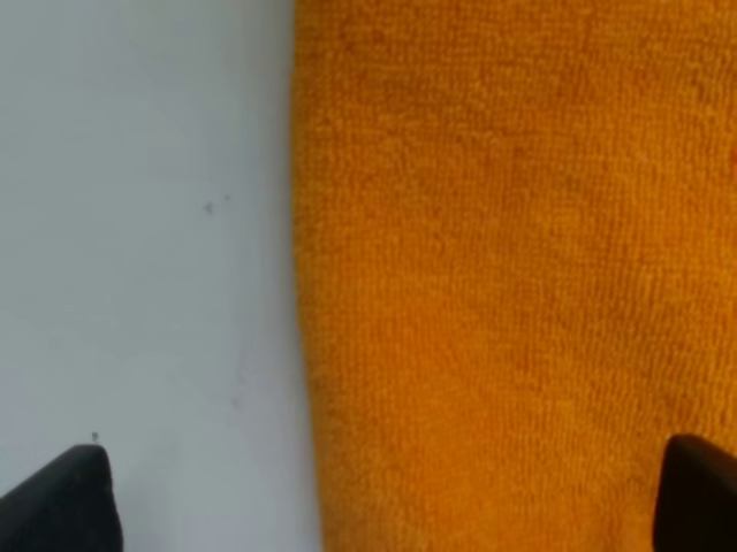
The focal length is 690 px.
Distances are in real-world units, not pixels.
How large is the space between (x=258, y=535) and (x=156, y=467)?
2.6cm

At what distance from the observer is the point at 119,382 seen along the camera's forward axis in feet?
0.460

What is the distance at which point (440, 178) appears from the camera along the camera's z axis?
0.127 meters

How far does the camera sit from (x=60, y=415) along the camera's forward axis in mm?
142

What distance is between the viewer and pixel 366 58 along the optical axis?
0.389ft

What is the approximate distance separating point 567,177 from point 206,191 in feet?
0.220

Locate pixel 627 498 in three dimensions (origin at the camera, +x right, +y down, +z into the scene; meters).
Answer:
(0.053, 0.044, 0.143)

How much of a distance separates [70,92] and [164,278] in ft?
0.122

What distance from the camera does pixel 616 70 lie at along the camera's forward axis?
0.407 feet

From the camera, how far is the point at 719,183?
0.129m

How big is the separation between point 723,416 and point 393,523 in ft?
0.221

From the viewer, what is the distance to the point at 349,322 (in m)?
0.128

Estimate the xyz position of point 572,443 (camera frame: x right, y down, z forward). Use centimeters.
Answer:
(4.1, 3.2, 14.0)

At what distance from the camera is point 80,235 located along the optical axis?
0.435 ft

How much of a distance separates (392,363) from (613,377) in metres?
0.045

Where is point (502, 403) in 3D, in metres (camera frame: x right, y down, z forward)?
(0.027, 0.024, 0.137)

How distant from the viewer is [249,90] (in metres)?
0.126

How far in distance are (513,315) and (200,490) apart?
74 millimetres
